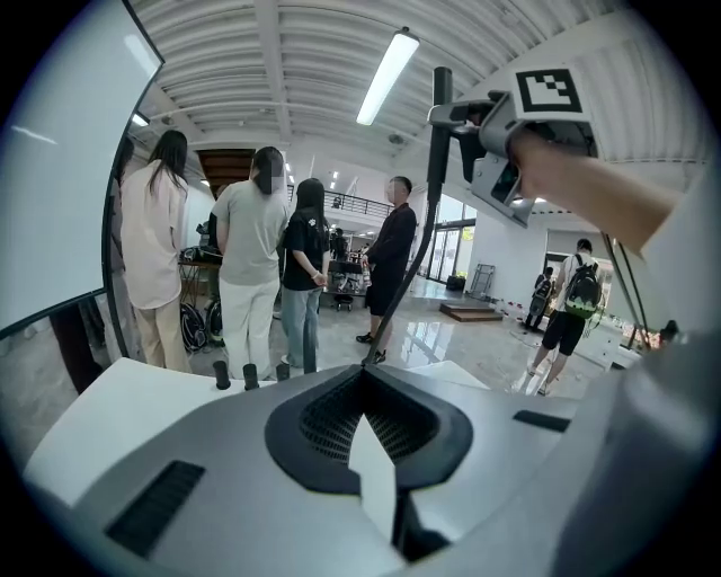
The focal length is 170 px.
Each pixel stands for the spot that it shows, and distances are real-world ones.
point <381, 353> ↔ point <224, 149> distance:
4.3m
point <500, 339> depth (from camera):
2.5m
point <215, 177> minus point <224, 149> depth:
0.5m
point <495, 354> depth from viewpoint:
1.9m
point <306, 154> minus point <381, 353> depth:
0.7m
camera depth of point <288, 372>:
0.5m
